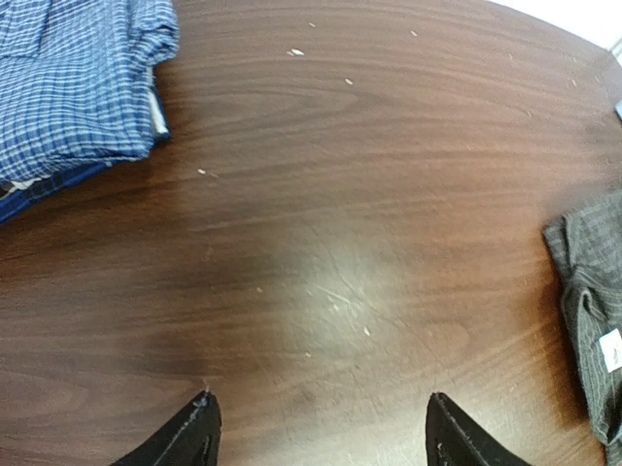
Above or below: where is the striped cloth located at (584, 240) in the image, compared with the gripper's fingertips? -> The striped cloth located at (584, 240) appears above the gripper's fingertips in the image.
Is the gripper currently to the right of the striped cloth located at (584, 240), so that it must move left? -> No.
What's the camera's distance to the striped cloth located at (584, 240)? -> The z-distance from the camera to the striped cloth located at (584, 240) is 240 mm.
